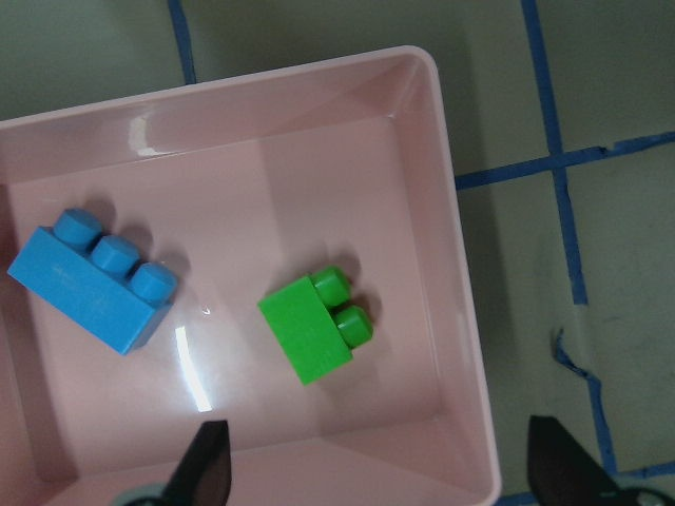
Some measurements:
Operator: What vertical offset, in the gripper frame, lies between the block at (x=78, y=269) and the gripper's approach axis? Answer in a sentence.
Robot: In tool coordinates, the vertical delta from the gripper's pointing axis to the block at (x=78, y=269) is 3.0 cm up.
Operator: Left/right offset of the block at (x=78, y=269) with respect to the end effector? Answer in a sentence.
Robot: To line the gripper up with the block at (x=78, y=269), it needs to move 17.9 cm left.
